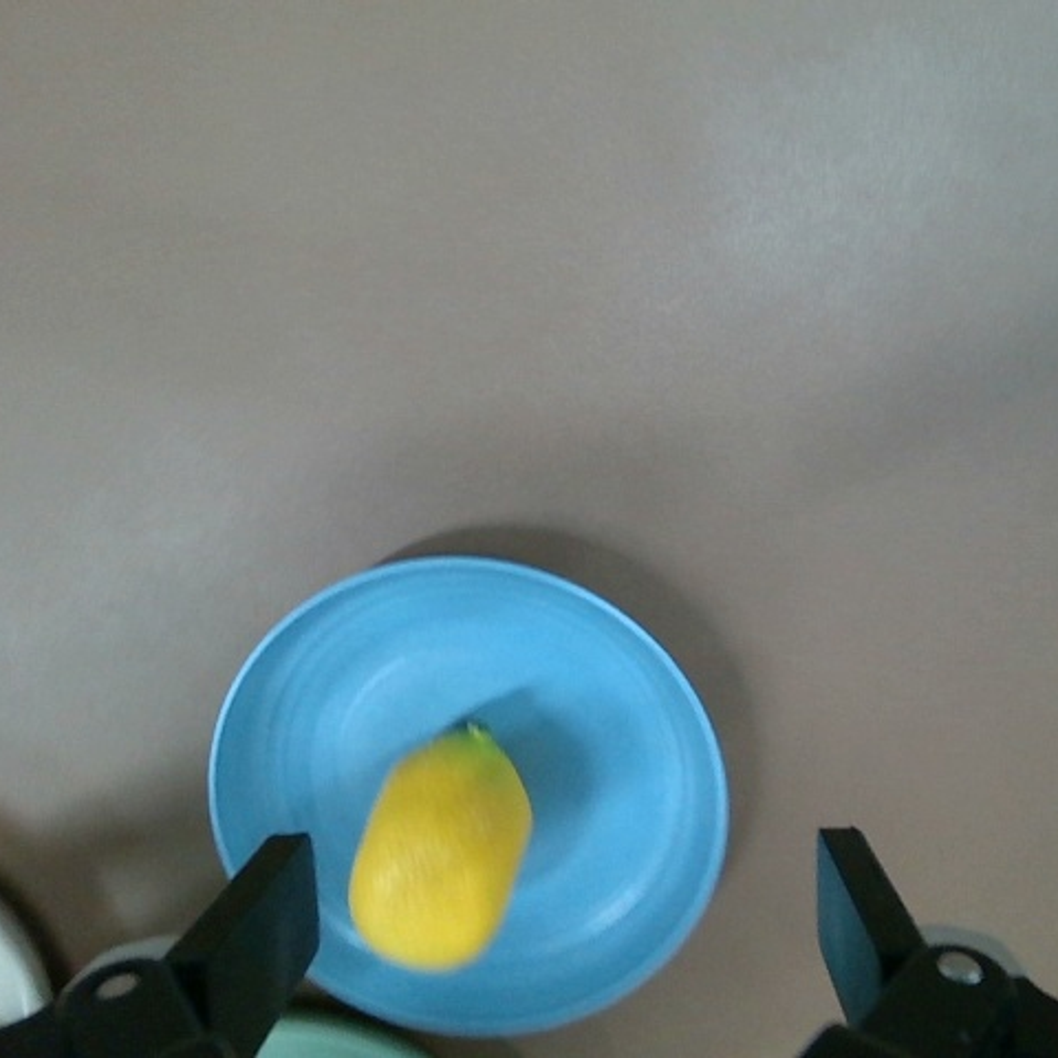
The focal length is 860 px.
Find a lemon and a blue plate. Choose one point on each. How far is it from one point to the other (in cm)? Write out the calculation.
Lemon: pixel (439, 849), depth: about 29.8 cm
Blue plate: pixel (609, 706), depth: about 33.9 cm
Gap in the image plane: about 7.2 cm
Depth gap = 33.9 - 29.8 = 4.1 cm
Total distance = sqrt(gap in the image plane^2 + depth gap^2) = sqrt(7.2^2 + 4.1^2) = 8.3 cm
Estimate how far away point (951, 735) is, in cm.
34.5
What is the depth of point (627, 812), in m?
0.348
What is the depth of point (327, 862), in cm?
35.5
